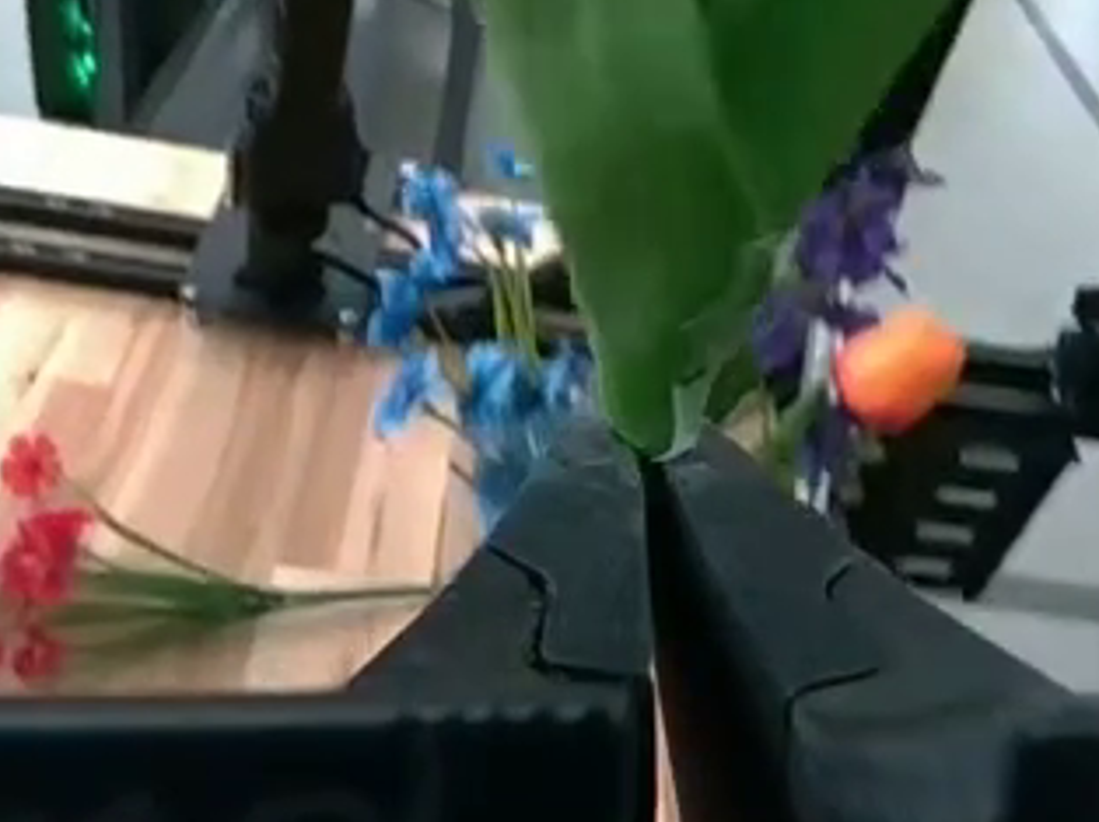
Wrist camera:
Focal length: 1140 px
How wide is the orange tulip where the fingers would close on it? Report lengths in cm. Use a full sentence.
The physical width of the orange tulip comes out to 4.5cm.

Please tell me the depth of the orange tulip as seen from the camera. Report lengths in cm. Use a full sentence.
In camera coordinates, the orange tulip has a depth of 39.6cm.

